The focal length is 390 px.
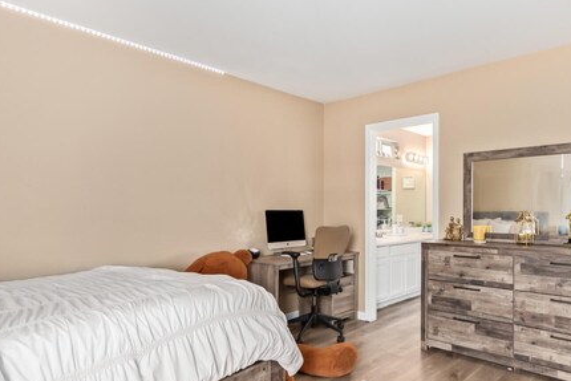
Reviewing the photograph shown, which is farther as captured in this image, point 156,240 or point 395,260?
point 395,260

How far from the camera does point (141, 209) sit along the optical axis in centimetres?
331

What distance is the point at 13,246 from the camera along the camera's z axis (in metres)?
2.71

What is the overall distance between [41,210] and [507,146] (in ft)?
11.9

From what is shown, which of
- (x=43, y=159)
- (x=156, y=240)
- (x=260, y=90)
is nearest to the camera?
(x=43, y=159)

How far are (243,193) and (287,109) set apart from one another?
1.15 m

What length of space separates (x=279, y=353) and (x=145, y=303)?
2.53 ft

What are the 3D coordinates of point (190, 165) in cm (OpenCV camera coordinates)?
(-84, -22, 365)

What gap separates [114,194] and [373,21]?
2311 mm

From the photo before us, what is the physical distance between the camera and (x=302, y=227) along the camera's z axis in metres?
4.36

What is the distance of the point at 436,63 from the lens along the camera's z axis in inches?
135

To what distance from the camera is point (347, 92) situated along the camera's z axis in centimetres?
440

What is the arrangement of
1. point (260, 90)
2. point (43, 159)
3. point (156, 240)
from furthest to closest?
point (260, 90)
point (156, 240)
point (43, 159)

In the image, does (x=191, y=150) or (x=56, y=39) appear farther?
(x=191, y=150)

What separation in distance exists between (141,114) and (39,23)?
2.79 ft

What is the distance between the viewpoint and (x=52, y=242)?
112 inches

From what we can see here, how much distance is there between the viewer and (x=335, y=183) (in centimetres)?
474

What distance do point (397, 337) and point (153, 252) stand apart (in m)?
2.37

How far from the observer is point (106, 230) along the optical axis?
311 centimetres

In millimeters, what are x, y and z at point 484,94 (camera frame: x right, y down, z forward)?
(1812, -867, 3420)

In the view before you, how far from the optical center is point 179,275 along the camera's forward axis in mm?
2423

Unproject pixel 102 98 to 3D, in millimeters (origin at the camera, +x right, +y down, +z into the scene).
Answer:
(-1355, -682, 3137)

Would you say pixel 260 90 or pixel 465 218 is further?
pixel 260 90
